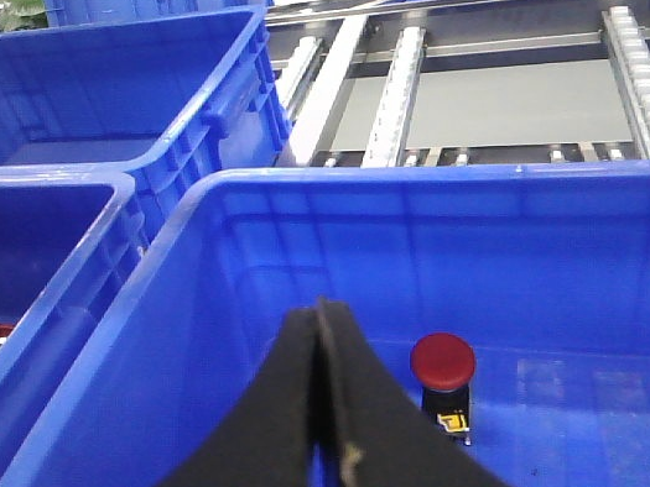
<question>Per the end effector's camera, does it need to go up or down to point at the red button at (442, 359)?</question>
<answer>down</answer>
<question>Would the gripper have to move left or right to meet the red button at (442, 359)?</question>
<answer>right</answer>
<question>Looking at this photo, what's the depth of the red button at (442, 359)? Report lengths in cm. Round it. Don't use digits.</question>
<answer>thirty-six centimetres</answer>
